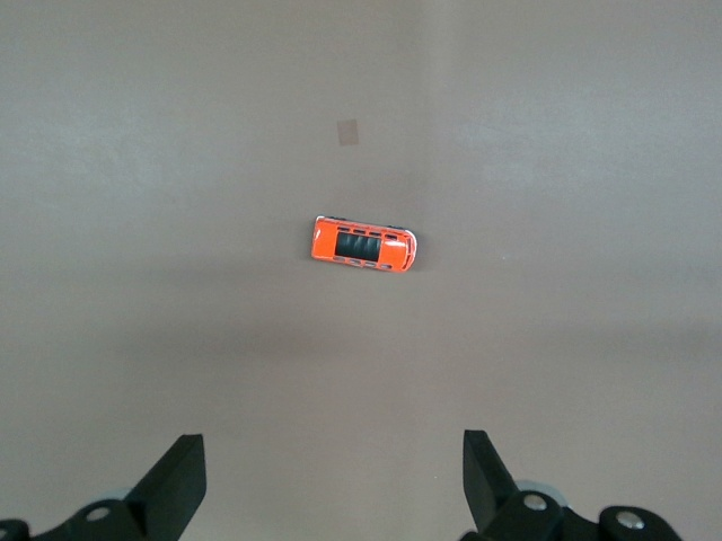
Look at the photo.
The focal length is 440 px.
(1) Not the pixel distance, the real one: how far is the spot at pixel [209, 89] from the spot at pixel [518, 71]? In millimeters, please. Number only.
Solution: 363
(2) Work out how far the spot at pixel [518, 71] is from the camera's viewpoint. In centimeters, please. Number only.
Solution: 50.0
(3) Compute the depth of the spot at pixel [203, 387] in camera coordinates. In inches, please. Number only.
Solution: 23.3
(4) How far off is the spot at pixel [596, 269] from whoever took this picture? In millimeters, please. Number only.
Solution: 538
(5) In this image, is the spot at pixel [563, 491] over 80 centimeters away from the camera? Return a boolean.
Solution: false
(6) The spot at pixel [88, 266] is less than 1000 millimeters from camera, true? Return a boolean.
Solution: true
